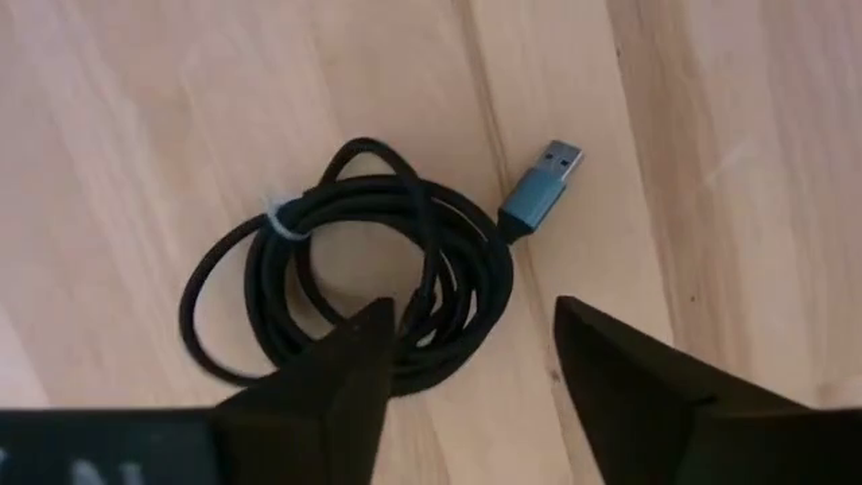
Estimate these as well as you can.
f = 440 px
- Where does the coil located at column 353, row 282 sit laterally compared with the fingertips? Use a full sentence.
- Relative to the jaws, the side-to-side position of the coil located at column 353, row 282 is 1.6 in left.
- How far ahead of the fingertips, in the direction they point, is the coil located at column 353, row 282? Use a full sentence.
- The forward offset of the coil located at column 353, row 282 from the gripper's fingertips along the gripper's axis is 2.0 in.
